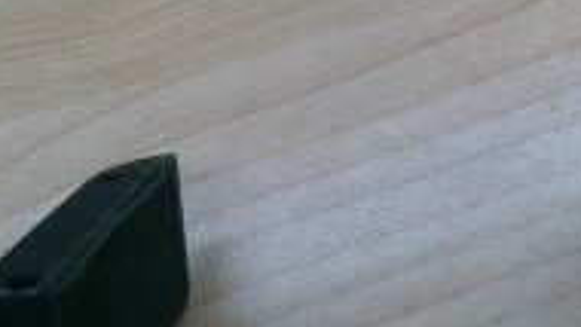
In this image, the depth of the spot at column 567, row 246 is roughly 10.4 centimeters.
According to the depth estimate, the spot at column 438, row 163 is 11.3 centimeters from the camera.
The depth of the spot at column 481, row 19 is 12.7 centimeters.
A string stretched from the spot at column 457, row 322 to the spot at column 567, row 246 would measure 2.2 centimeters.
